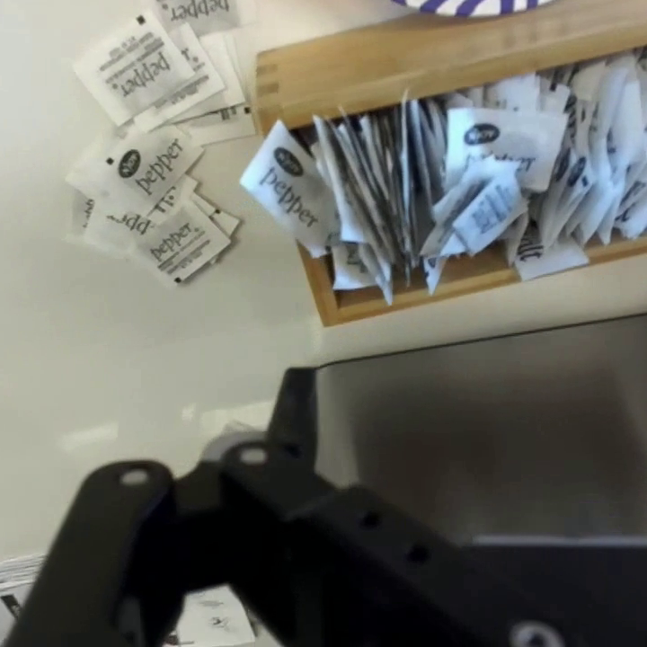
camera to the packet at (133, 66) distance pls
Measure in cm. 24 centimetres
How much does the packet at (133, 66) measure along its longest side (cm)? 4 centimetres
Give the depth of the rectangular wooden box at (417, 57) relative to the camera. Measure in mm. 211 millimetres
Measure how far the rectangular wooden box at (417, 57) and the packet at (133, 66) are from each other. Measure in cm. 11 centimetres
